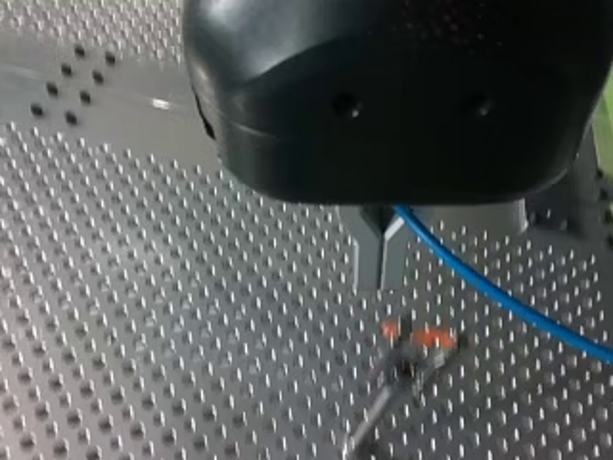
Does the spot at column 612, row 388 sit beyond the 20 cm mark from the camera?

yes

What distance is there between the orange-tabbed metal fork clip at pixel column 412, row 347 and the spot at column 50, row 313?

25.9 cm

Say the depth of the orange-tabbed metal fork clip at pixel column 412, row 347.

43.2 cm

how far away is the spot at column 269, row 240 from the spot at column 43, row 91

25.5 cm

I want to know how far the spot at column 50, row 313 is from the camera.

41.2 cm

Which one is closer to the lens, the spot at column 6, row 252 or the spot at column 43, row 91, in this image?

the spot at column 6, row 252

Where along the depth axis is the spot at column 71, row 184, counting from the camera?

48.4 cm

